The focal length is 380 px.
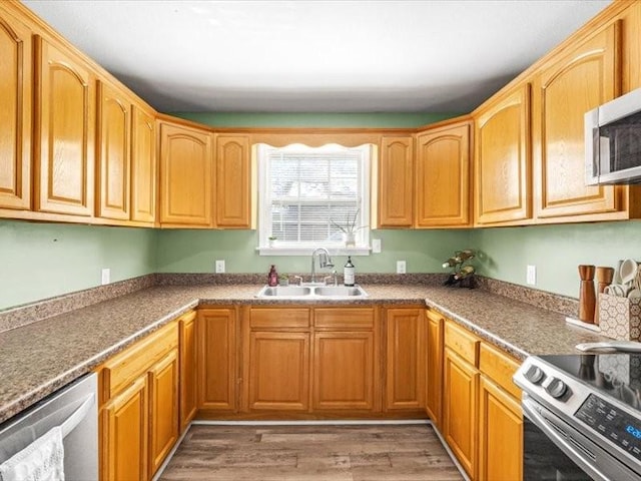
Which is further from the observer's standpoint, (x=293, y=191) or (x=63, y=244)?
(x=293, y=191)

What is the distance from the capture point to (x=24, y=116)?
1420 millimetres

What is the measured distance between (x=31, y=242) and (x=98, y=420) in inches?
40.7

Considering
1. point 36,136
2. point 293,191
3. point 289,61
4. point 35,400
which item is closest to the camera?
point 35,400

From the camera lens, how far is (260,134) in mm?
3000

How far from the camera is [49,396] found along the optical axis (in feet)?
3.76

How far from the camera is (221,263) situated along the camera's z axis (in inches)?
128

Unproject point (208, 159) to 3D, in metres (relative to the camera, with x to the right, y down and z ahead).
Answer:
(-0.87, -0.63, 2.92)

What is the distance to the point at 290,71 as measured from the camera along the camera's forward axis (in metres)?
2.51

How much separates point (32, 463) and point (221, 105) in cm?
271

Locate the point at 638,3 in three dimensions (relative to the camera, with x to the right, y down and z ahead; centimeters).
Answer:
(113, -84, 134)

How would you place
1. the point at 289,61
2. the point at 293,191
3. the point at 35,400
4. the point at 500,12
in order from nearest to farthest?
the point at 35,400 < the point at 500,12 < the point at 289,61 < the point at 293,191

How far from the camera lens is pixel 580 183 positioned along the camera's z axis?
159 cm

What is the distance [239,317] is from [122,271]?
36.9 inches

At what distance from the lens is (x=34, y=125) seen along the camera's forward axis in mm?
1478

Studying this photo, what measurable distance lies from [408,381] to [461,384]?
60cm

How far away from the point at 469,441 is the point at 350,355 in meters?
0.90

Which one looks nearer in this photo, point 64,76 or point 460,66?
point 64,76

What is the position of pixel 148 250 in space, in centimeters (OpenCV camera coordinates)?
(-143, 8, 312)

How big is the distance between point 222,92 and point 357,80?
3.34ft

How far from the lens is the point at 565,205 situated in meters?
1.69

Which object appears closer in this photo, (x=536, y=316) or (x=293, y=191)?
(x=536, y=316)

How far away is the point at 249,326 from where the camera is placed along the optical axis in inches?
102
